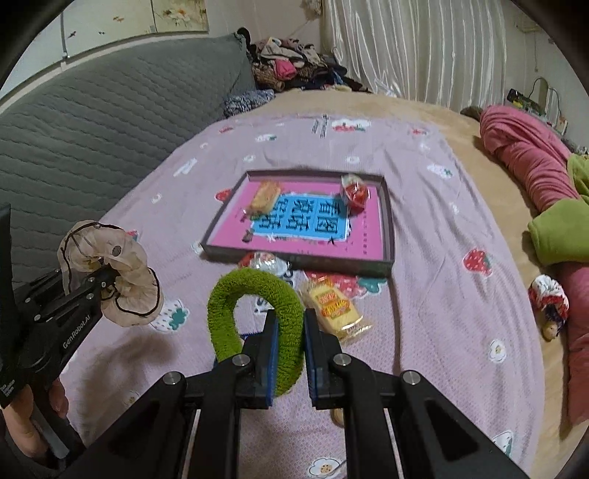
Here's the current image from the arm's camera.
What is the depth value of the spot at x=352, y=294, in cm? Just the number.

29.9

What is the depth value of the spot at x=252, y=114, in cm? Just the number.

97.7

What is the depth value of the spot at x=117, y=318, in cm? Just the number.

14.5

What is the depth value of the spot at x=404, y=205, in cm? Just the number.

39.7

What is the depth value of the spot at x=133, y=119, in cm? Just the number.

57.2

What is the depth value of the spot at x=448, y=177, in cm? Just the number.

44.8

